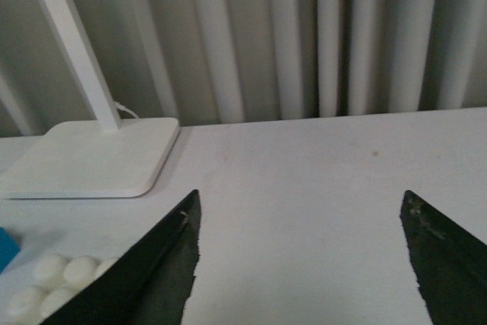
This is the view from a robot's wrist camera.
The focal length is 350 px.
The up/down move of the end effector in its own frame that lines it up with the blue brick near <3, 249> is 22 centimeters down.
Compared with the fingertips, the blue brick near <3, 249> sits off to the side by 28 centimeters to the left.
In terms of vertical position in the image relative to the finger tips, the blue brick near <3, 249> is further down.
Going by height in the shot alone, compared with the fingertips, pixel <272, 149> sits higher.
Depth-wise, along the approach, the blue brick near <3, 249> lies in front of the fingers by 16 centimeters.
